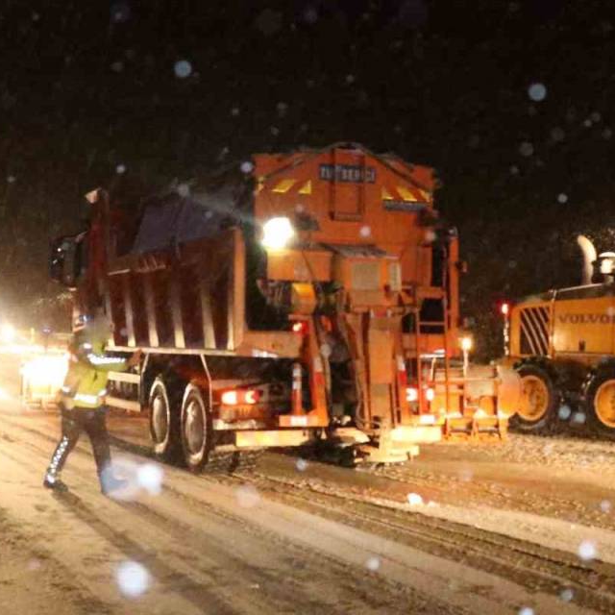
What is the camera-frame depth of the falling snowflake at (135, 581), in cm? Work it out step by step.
Opposite edges: (114, 578), (151, 578)
True size parallel to the image plane ≈ 22.8 cm
Size in pixels = 151 - 114 = 37 px
Focal length ≈ 1150 px
Depth = focal length · true size / size in pixels = 1150 · 22.8 / 37 = 708.6 cm
